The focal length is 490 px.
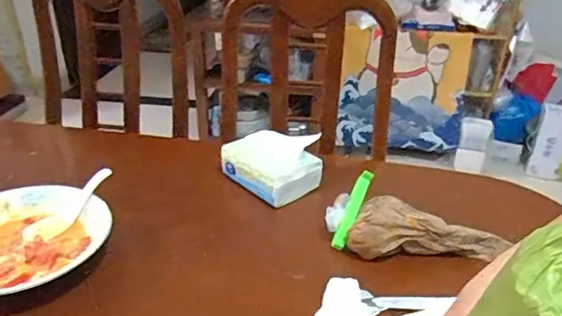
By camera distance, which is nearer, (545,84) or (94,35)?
(94,35)

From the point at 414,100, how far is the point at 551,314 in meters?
2.034

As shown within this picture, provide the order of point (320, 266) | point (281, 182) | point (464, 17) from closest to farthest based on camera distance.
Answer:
point (320, 266), point (281, 182), point (464, 17)

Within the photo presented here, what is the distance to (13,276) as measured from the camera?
531 mm

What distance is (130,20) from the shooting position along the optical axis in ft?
3.757

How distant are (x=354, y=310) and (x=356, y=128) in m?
1.750

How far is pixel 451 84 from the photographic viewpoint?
7.049 feet

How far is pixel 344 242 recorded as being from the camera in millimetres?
603

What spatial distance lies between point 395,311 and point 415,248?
0.343 ft

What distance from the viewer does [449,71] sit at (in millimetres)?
2135

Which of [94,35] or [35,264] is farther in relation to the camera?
[94,35]

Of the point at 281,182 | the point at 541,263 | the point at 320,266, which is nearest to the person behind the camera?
the point at 541,263

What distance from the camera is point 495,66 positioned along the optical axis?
6.963 ft

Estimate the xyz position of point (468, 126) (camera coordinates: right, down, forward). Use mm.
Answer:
(827, -132, 2168)

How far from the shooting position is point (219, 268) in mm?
609

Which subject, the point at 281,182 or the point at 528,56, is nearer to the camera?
the point at 281,182

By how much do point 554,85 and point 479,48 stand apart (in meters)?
0.470

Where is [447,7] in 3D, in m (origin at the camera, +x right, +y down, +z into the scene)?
(0.705, -0.625, 2.117)

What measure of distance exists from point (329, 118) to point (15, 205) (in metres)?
0.713

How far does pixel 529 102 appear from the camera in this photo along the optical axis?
7.311ft

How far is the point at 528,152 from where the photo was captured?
7.158 feet

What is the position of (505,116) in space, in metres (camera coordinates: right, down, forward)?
(1.001, -0.178, 2.198)

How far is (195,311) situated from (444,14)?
75.37 inches
